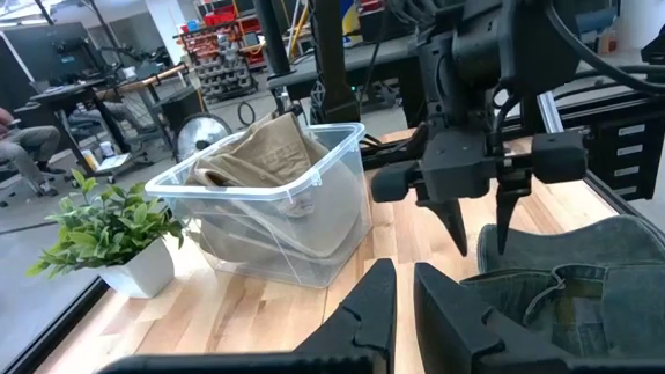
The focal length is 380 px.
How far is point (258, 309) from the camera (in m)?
0.514
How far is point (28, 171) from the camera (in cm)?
363.8
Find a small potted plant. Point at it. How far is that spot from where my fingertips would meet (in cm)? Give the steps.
Where the fingertips would meet: at (408, 278), depth ≈ 11.0 cm
Small potted plant: at (113, 229), depth ≈ 51.4 cm
Ahead = object depth − fingertip depth = 51.4 − 11.0 = 40.4 cm
Right of the fingertips ≈ -37.0 cm
Down from the fingertips ≈ 0.5 cm
Straight-line distance = √(ahead² + right² + down²) = √(40.4² + (-37.0)² + 0.5²) = 54.8 cm
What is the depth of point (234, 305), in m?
0.532
